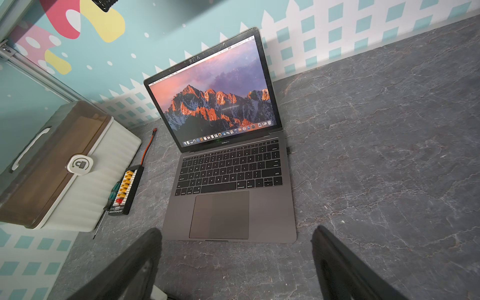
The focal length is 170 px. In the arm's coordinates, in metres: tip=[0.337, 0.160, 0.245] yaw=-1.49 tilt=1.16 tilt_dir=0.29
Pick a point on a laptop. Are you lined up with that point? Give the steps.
Laptop: pixel (272, 216)
Where the gripper would land if lowered straight down: (299, 267)
Gap right in the image ≈ -0.030 m
Gap up in the image ≈ 0.073 m
Image right, in the arm's axes = (cos(yaw), sin(yaw)) = (cos(-1.49), sin(-1.49)) = (0.081, -0.997)
Image up, in the arm's axes = (-sin(yaw), cos(yaw)) = (0.997, 0.081)
Move = gap right × image right + gap up × image up = -0.030 × (0.081, -0.997) + 0.073 × (0.997, 0.081) = (0.070, 0.036) m
Target = tip + move = (0.337, 0.160) + (0.070, 0.036) = (0.407, 0.196) m
Distance to move = √(0.070² + 0.036²) = 0.079 m
Lined up (within 0.02 m)? 0.079 ≥ 0.02, so no
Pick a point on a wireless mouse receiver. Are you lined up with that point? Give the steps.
Wireless mouse receiver: pixel (289, 150)
Where the gripper would land if lowered straight down: (299, 267)
Gap right in the image ≈ 0.021 m (as if seen from straight overhead; perspective puts the point's pixel left of the landing spot)
Gap up in the image ≈ 0.196 m
Image right, in the arm's axes = (cos(yaw), sin(yaw)) = (cos(-1.49), sin(-1.49)) = (0.081, -0.997)
Image up, in the arm's axes = (-sin(yaw), cos(yaw)) = (0.997, 0.081)
Move = gap right × image right + gap up × image up = 0.021 × (0.081, -0.997) + 0.196 × (0.997, 0.081) = (0.197, -0.005) m
Target = tip + move = (0.337, 0.160) + (0.197, -0.005) = (0.534, 0.155) m
Distance to move = √(0.197² + (-0.005)²) = 0.197 m
Lined up (within 0.02 m)? 0.197 ≥ 0.02, so no
